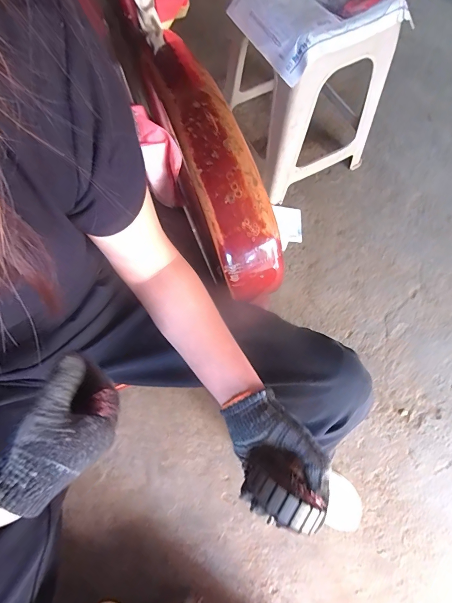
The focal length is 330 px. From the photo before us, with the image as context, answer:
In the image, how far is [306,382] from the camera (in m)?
0.420

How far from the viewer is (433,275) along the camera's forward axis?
974mm

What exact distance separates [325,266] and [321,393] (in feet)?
2.108

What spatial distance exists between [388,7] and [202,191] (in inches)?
24.89

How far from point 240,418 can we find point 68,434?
0.175 meters

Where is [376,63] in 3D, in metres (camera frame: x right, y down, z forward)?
(0.356, -0.563, 0.780)

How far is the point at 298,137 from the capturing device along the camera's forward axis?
903 millimetres

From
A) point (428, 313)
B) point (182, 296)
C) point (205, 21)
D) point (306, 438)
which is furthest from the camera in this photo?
point (205, 21)

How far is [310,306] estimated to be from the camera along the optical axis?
1005 mm

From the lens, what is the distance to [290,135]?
86.0cm

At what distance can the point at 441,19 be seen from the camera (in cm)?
128.9

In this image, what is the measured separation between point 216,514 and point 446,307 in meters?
0.829

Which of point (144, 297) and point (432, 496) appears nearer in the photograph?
point (144, 297)

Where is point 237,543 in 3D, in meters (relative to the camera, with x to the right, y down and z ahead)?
(0.027, 0.564, 0.768)

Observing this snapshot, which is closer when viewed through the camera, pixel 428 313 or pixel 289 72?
pixel 289 72

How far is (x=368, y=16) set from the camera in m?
0.677

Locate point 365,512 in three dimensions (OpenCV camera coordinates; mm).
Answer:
(328, 497, 776)

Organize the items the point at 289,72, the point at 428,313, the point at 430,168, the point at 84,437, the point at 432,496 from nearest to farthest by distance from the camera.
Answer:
the point at 84,437 < the point at 289,72 < the point at 432,496 < the point at 428,313 < the point at 430,168

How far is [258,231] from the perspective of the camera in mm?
419

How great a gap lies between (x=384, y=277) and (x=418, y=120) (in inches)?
24.28

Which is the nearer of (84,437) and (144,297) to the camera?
(84,437)

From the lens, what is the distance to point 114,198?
0.287m

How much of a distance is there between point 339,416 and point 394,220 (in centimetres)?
86.1
